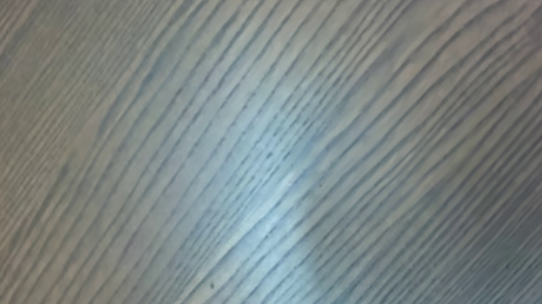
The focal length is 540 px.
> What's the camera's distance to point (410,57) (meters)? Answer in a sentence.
The estimated depth of point (410,57) from the camera is 0.327 meters.
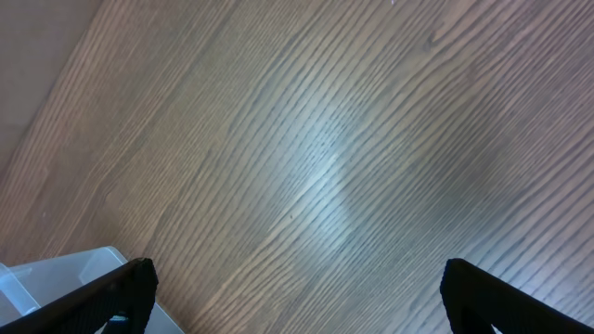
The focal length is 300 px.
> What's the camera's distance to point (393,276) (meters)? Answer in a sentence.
The estimated depth of point (393,276) from the camera is 0.320 meters.
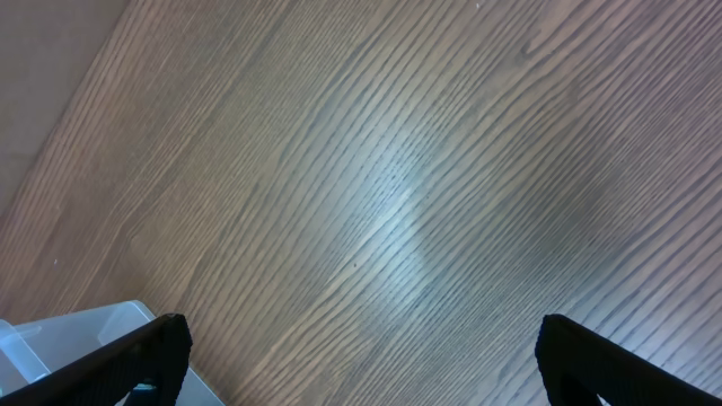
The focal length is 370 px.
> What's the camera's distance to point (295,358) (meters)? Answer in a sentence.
The estimated depth of point (295,358) from the camera is 0.367 meters.
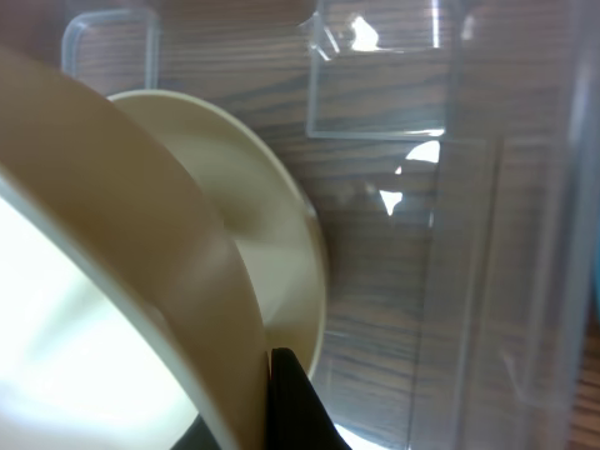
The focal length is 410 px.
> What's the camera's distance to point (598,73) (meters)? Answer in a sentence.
The estimated depth of point (598,73) from the camera is 0.191 meters.
